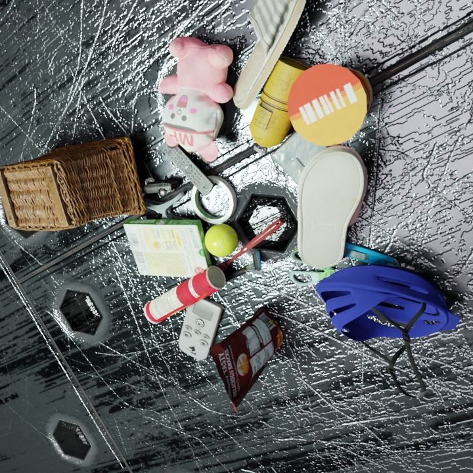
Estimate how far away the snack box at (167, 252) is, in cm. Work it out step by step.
Edges: (129, 248), (205, 248)
Real span ≈ 15.6 cm
Apparent span = 205 − 129 = 76 px
Focal length ≈ 600 px
Depth = focal length × real span ÷ apparent span = 600 × 15.6 ÷ 76 = 123.2 cm
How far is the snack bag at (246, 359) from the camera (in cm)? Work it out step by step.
Edges: (222, 381), (282, 332)
Real span ≈ 14.9 cm
Apparent span = √((282 − 222)² + (381 − 332)²) = 77 px
Depth = focal length × real span ÷ apparent span = 600 × 14.9 ÷ 77 = 116.1 cm
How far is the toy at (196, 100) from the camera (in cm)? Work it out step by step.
Edges: (213, 43), (186, 151)
Real span ≈ 20.3 cm
Apparent span = √((213 − 186)² + (151 − 43)²) = 111 px
Depth = focal length × real span ÷ apparent span = 600 × 20.3 ÷ 111 = 109.7 cm
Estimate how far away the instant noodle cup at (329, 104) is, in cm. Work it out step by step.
Edges: (287, 103), (371, 103)
Real span ≈ 13.6 cm
Apparent span = 371 − 287 = 84 px
Depth = focal length × real span ÷ apparent span = 600 × 13.6 ÷ 84 = 97.1 cm
